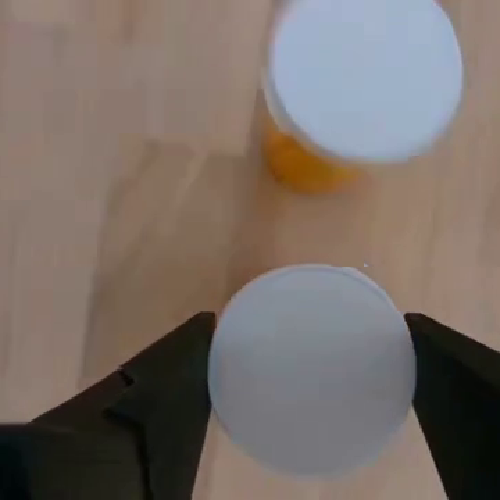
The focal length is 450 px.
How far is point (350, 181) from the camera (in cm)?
16.1
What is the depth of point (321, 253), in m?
0.17
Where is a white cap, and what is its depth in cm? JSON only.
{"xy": [363, 84], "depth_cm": 10.5}
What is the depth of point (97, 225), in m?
0.16
